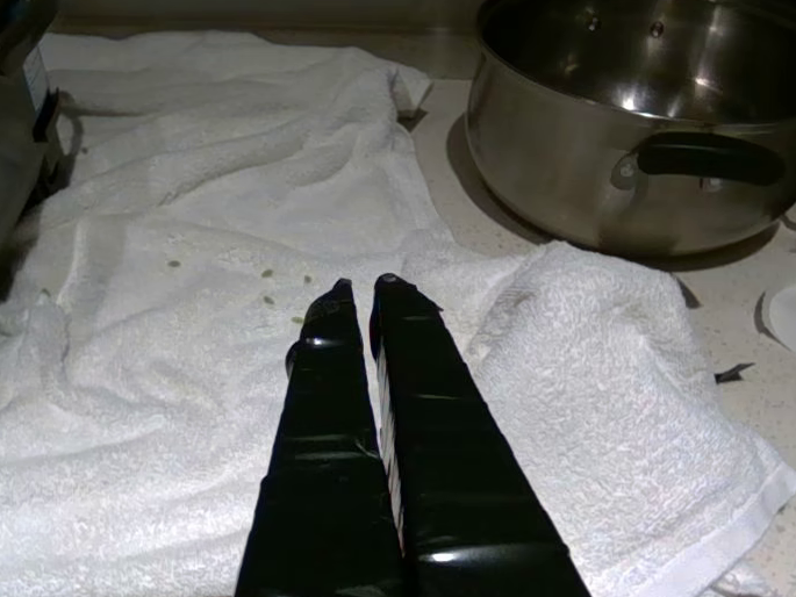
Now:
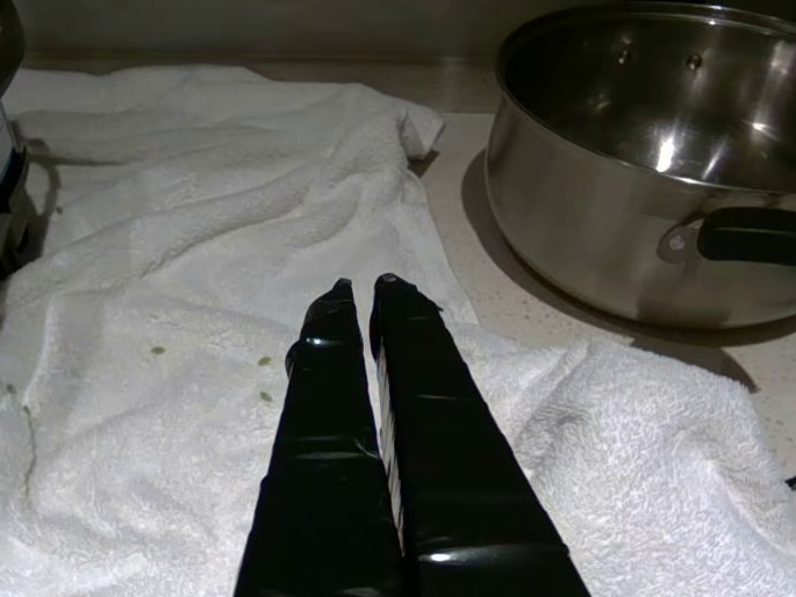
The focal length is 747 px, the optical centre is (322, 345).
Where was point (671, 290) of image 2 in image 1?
[624, 216]
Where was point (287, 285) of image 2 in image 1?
[288, 215]
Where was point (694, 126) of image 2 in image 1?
[652, 87]
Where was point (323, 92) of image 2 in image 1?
[322, 55]
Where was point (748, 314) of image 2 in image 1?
[694, 240]
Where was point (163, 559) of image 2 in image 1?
[180, 419]
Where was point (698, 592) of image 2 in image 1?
[625, 430]
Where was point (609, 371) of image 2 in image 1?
[559, 261]
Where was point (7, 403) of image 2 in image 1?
[44, 301]
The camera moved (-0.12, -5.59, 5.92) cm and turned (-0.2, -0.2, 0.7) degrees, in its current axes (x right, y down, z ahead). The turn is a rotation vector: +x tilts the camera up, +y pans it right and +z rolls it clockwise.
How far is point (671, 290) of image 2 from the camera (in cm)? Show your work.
In image 1: (624, 216)
Lens distortion: small
Without the rotation = (624, 216) rotated by (0.2, 0.2, -0.7) degrees = (626, 209)
Shift in y = 209 - 290 = -81 px
Pixels from centre = 209 - 345 = -136 px
Depth = (focal length * move down - pixels from centre * move ahead) / shift = (747 * (-5.59) - (-136) * 5.92) / (-81) = (-4175.73 - (-805.12)) / (-81) = -3370.61 / (-81) = 41.6 cm
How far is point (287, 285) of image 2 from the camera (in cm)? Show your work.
In image 1: (288, 215)
Lens distortion: small
Without the rotation = (288, 215) rotated by (0.2, 0.2, -0.7) degrees = (289, 213)
Shift in y = 213 - 285 = -72 px
Pixels from centre = 213 - 345 = -132 px
Depth = (focal length * move down - pixels from centre * move ahead) / shift = (747 * (-5.59) - (-132) * 5.92) / (-72) = (-4175.73 - (-781.44)) / (-72) = -3394.29 / (-72) = 47.1 cm
